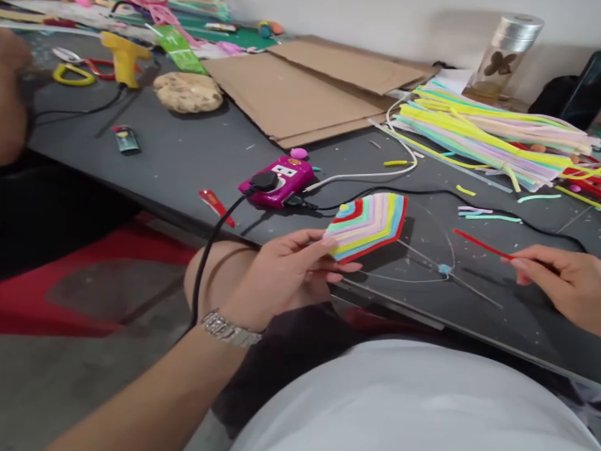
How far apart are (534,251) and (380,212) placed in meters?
0.178

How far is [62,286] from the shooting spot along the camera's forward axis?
1.139 metres

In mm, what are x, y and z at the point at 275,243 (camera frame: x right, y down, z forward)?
(-24, 25, 315)

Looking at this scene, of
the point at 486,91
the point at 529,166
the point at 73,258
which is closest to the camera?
the point at 529,166

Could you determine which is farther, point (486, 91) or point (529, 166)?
point (486, 91)

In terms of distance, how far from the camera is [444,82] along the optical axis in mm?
469

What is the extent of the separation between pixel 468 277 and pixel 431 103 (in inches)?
15.73

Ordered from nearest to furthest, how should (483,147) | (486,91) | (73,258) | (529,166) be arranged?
(529,166) < (483,147) < (486,91) < (73,258)

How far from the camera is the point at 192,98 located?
1.682ft

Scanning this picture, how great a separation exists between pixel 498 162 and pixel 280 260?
1.229 feet

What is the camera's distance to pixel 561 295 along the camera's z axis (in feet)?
0.601

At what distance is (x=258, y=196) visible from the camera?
0.386 metres

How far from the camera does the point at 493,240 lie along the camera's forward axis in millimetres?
315

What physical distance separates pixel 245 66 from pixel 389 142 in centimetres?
37.1

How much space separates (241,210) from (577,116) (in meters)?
0.627

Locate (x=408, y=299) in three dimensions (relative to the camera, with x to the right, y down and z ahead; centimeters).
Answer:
(12.3, 11.6, 29.8)

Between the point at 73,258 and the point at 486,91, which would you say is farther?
the point at 73,258

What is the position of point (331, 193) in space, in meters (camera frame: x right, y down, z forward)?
(0.045, -0.062, 0.399)

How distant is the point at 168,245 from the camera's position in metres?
0.872

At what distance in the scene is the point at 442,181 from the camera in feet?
1.244

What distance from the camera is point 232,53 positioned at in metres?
0.608

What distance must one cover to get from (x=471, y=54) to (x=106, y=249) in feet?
3.293
